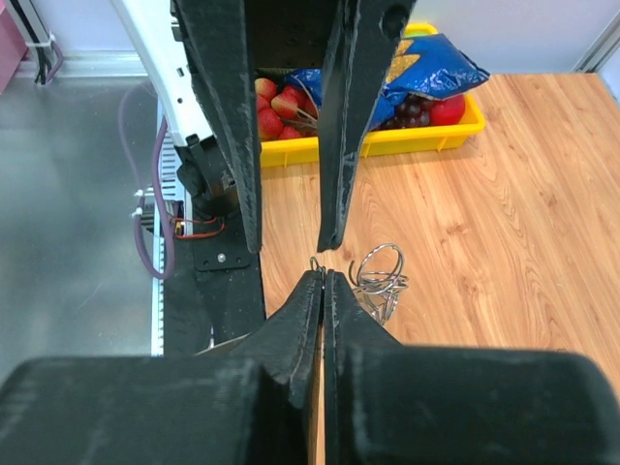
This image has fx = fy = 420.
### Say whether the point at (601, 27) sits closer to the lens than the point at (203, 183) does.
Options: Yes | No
No

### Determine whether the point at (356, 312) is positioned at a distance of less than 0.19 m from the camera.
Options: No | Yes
Yes

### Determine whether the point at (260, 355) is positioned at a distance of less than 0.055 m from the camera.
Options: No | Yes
No

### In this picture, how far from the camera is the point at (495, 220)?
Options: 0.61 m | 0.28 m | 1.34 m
0.61 m

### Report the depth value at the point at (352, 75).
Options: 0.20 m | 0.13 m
0.13 m

